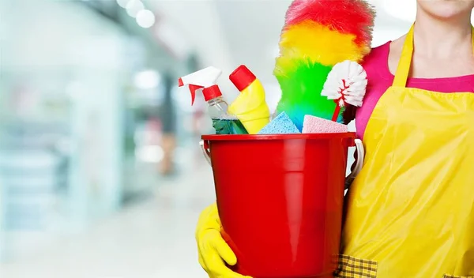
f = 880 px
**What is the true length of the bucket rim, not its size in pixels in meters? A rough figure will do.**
~0.3 m

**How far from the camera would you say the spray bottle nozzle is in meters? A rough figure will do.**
~1.7 m

